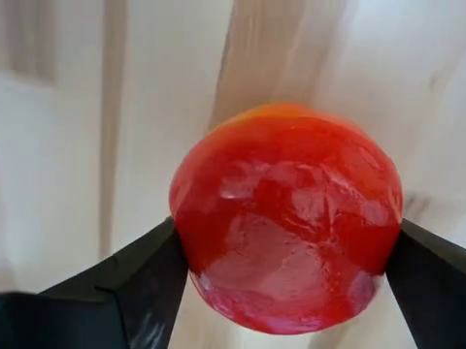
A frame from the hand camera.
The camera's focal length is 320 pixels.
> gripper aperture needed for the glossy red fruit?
6.4 centimeters
